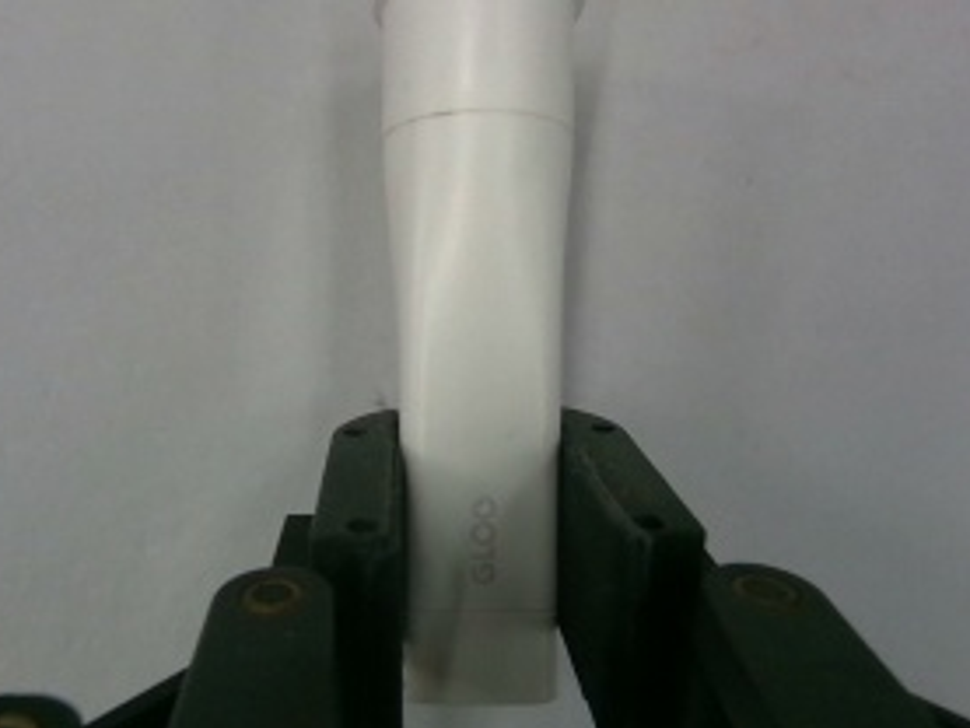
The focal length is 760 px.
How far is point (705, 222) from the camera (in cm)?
11.1
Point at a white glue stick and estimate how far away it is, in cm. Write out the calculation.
Position in the image: (481, 351)
Opposite edges: (400, 353), (562, 353)
Size in pixels = 562 - 400 = 162 px
Actual size ~ 1.7 cm
Distance = focal length * actual size / size in pixels = 760 * 1.7 / 162 = 8.0 cm
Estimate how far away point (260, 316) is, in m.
0.12
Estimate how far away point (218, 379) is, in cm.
11.7
